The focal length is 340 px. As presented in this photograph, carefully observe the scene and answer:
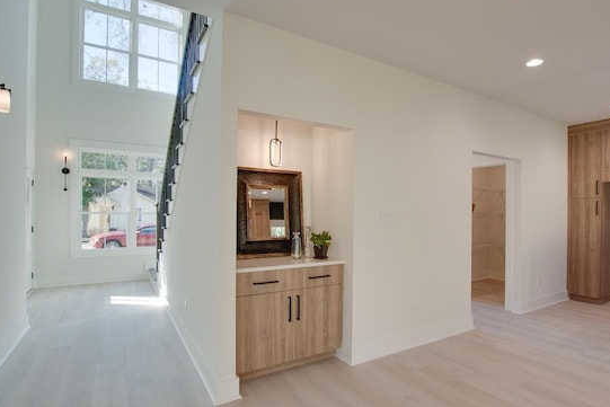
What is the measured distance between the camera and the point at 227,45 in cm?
253

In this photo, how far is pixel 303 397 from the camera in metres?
2.43

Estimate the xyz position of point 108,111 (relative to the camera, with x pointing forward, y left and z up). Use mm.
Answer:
(6660, 3671, 1724)

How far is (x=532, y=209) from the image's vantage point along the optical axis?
4639 millimetres

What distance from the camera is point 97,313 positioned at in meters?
4.48

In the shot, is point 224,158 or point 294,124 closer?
point 224,158

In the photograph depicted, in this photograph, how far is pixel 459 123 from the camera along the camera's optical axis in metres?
3.81

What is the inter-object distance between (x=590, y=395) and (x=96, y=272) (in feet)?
23.8

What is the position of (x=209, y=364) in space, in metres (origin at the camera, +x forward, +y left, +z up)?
(2.61, 0.73, -1.24)

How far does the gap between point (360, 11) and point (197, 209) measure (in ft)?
6.65

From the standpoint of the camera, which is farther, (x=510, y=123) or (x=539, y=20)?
(x=510, y=123)

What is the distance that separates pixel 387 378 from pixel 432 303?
3.71 ft

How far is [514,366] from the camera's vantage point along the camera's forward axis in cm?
286

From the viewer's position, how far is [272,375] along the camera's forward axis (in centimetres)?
277

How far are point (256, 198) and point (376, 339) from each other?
5.75ft

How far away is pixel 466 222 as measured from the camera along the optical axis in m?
3.84

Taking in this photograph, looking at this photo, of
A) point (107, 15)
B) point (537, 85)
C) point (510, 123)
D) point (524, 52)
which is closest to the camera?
point (524, 52)

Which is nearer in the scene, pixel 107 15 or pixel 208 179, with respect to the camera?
pixel 208 179

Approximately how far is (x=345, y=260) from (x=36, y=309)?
14.2ft

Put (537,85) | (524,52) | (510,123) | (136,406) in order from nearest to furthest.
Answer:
(136,406) → (524,52) → (537,85) → (510,123)

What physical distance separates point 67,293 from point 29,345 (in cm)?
246

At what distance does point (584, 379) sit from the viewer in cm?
262

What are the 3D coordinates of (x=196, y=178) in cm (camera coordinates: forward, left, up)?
(312, 96, 22)
